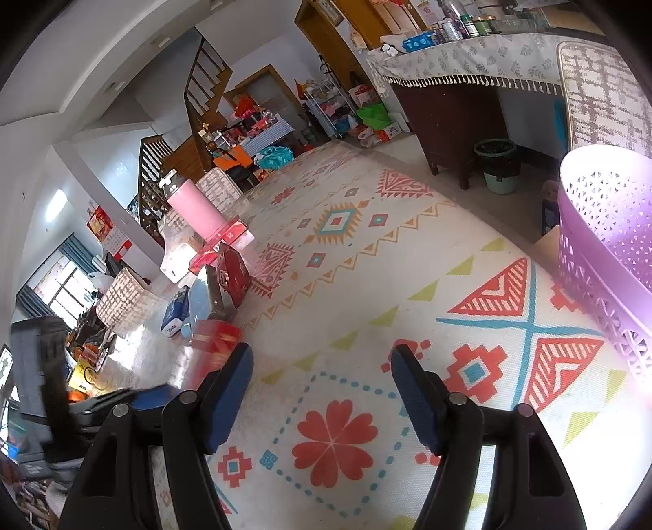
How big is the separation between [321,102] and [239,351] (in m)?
4.125

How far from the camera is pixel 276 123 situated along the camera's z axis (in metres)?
2.462

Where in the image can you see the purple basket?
[603, 244]

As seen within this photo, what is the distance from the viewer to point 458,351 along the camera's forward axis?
0.117 metres

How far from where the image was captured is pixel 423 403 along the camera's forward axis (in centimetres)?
7.2

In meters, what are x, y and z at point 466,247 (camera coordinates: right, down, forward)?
(0.103, -0.024, 0.156)

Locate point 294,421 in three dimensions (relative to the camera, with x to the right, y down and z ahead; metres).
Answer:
(-0.018, 0.091, 0.144)

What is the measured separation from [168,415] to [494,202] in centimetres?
153.3

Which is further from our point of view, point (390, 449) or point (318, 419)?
point (318, 419)

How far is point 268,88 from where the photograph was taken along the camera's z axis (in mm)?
3618

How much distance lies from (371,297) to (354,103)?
157.67 inches

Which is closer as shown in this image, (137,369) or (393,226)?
(393,226)

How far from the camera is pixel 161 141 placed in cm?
380.7

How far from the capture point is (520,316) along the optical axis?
4.13 inches

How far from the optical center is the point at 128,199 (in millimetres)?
3591

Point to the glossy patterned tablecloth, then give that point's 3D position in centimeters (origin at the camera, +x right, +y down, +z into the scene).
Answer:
(347,285), at (2.1, 0.3, 20.0)

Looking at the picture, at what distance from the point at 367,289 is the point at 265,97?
200.19 inches

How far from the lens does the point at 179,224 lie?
94.5cm

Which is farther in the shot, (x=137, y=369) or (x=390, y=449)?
(x=137, y=369)
